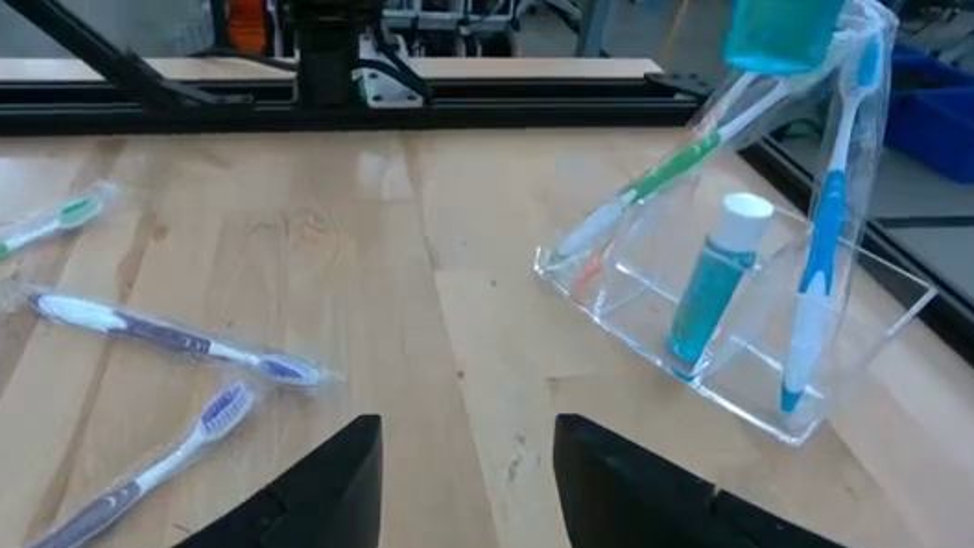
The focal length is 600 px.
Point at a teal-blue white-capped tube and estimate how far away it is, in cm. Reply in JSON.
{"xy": [725, 261], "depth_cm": 28.4}
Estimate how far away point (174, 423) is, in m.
0.290
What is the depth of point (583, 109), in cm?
54.9
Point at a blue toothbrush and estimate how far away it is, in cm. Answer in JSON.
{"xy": [860, 80], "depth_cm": 26.4}
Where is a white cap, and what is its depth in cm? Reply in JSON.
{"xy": [746, 214], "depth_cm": 27.2}
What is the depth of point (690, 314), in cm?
31.2
